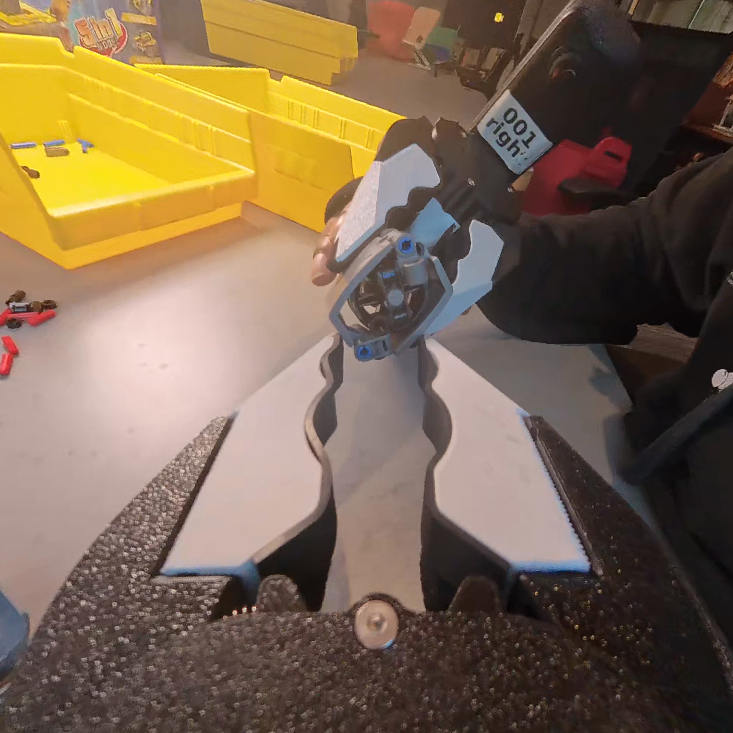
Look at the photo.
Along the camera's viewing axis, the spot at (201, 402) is 248 millimeters out.
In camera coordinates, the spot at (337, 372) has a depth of 125 millimeters.
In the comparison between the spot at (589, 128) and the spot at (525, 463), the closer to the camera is the spot at (525, 463).
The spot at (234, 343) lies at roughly 295 millimeters from the camera.
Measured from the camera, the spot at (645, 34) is 1019 millimeters away.
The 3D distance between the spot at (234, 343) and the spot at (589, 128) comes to 1203 millimeters.
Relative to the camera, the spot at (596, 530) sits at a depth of 66 millimeters.
